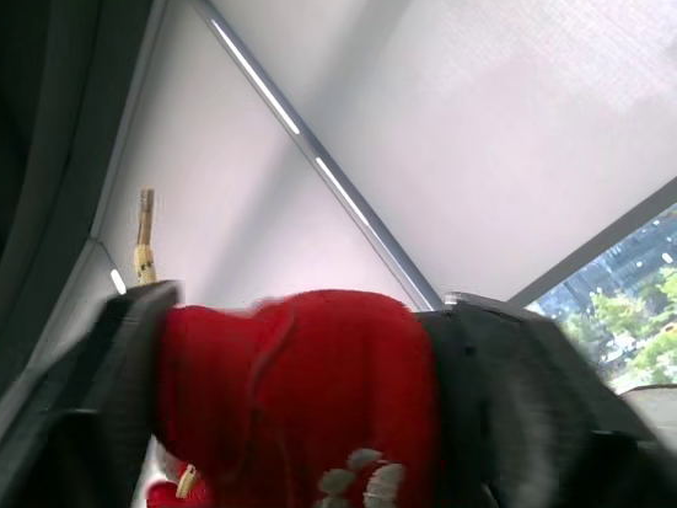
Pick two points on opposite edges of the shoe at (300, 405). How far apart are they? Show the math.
Physical size ≈ 4.9 cm
Edges: (156, 415), (436, 396)
Size in the image = √((436 - 156)² + (415 - 396)²) = 281 px
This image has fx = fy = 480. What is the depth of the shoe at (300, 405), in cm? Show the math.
Distance from the camera = focal length × physical size / size in the image = 480 × 4.9 / 281 = 8.4 cm
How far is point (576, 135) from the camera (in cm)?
79.8
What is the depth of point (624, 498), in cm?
6.3
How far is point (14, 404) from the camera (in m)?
0.065
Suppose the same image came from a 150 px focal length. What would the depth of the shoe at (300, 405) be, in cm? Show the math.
Distance from the camera = focal length × physical size / size in the image = 150 × 4.9 / 281 = 2.6 cm
